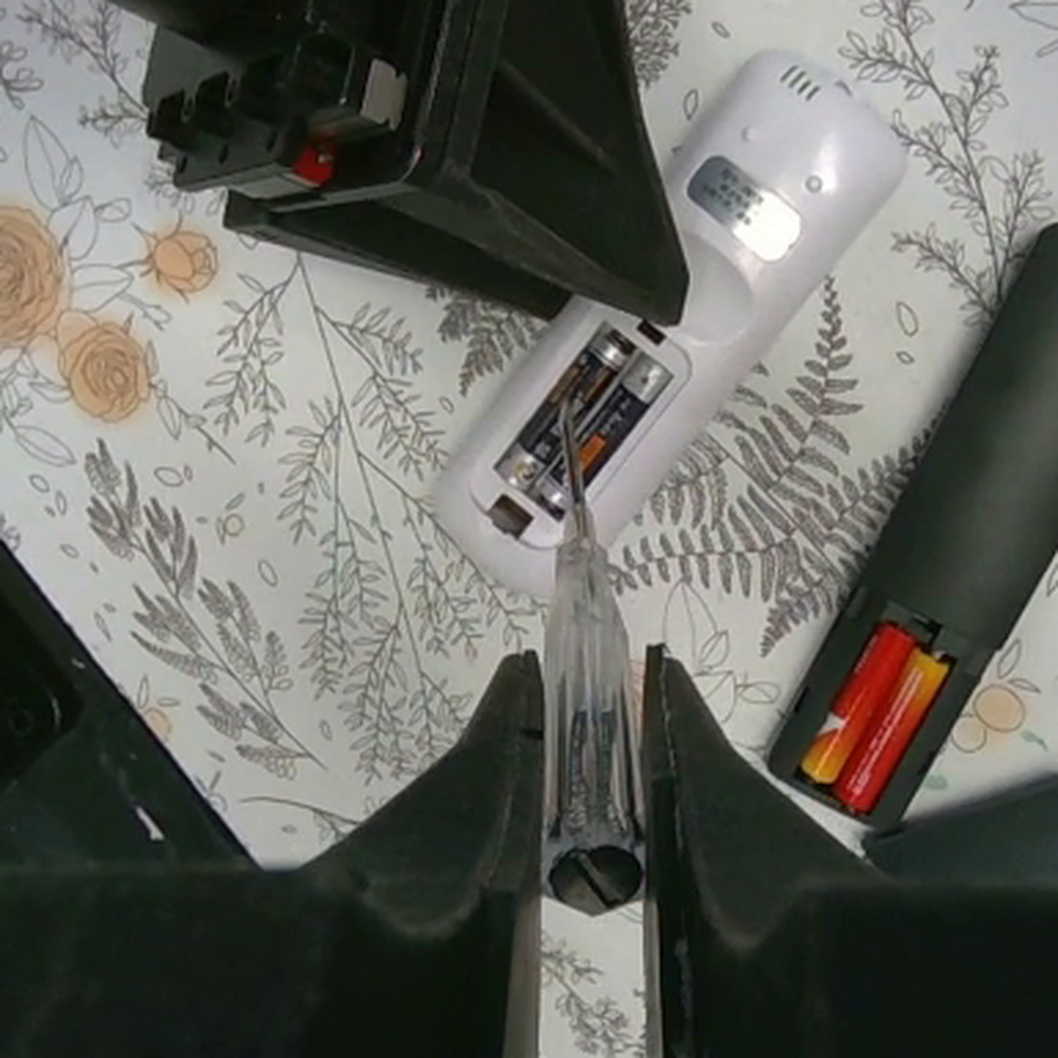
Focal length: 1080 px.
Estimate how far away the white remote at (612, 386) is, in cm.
25.6
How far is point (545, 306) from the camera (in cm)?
26.5
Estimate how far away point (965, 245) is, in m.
0.26
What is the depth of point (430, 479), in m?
0.29
